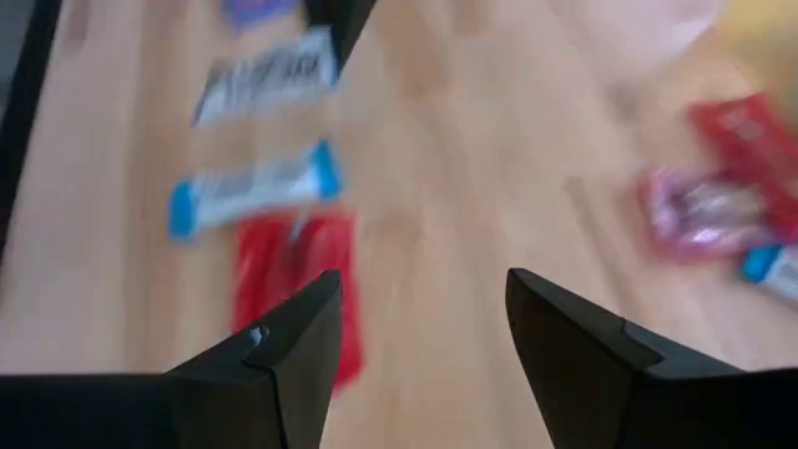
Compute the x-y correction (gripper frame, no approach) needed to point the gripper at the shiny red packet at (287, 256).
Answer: left 68mm, down 35mm
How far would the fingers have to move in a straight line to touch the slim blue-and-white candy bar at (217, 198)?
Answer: roughly 160mm
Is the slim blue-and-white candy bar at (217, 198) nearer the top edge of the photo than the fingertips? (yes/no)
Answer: yes
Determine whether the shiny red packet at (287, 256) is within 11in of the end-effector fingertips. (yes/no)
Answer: yes
